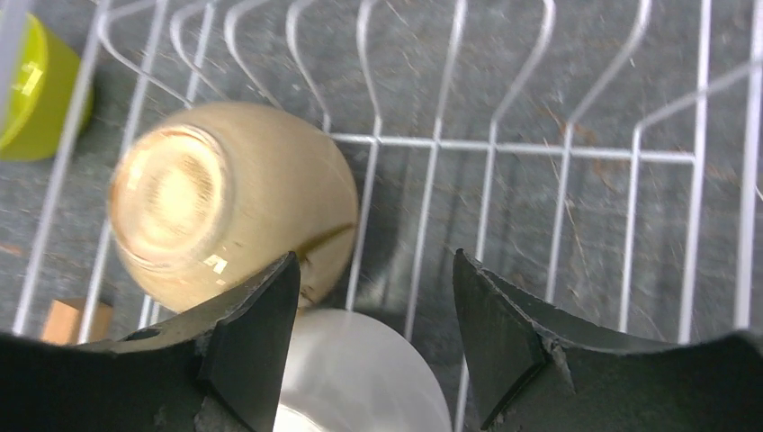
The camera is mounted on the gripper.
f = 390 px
Is the lime-yellow bowl at [49, 62] on the gripper's right or left side? Left
Tell me the along-axis distance from the gripper's tips to the wooden block at [67, 308]. About 0.031 m
How far do the fingertips need to slide left or right to match up with the wooden block at [67, 308]? Left: 0.201 m
Is the gripper going to be short of the lime-yellow bowl at [49, 62] even after moving 0.075 m in the direction it points? True or false? True
